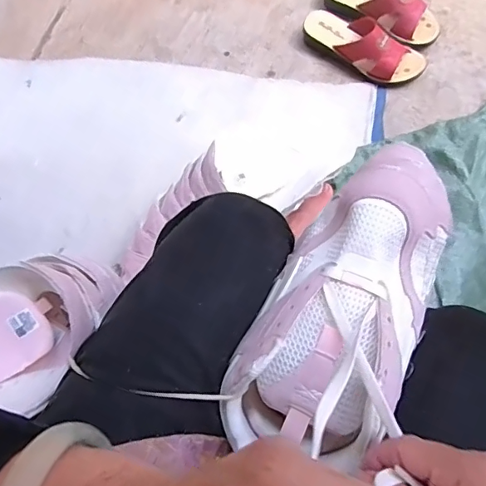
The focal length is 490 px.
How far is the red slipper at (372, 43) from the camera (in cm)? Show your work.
Opposite edges: (310, 12), (416, 78)
Real size parallel to the image plane ≈ 22.4 cm
Size in the image = √((416 - 310)² + (78 - 12)²) = 125 px
Depth = focal length × real size / size in the image = 490 × 22.4 / 125 = 87.8 cm
